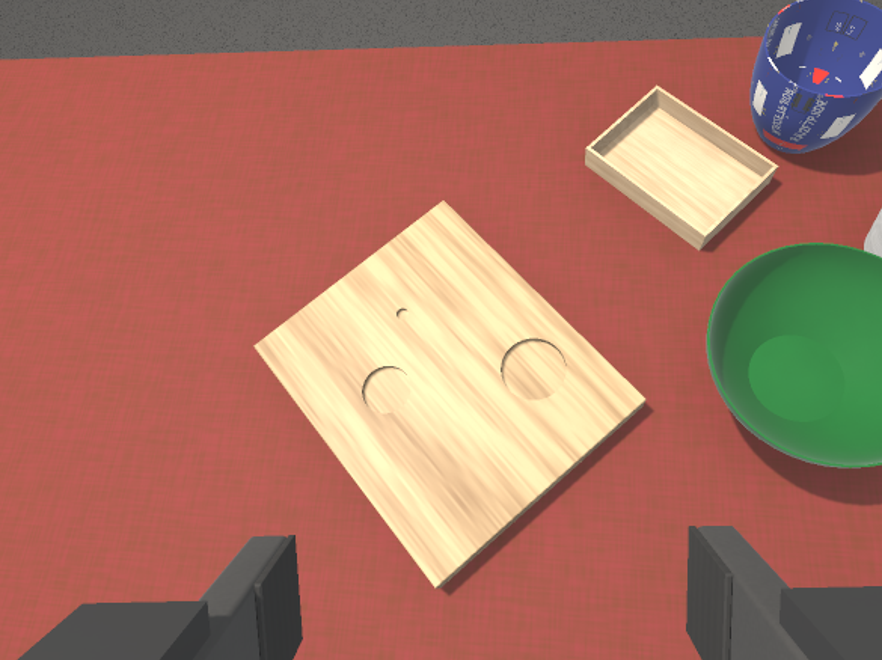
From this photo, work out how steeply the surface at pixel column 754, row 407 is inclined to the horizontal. 42 deg
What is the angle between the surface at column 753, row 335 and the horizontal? 42 deg
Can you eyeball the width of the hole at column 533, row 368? 4 centimeters
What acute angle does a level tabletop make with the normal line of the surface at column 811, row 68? 19 deg
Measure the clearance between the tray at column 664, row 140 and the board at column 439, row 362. 10 centimeters
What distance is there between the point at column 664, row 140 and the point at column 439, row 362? 24 centimeters
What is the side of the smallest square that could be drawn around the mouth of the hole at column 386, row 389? 3 centimeters
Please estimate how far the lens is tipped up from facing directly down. 25 deg
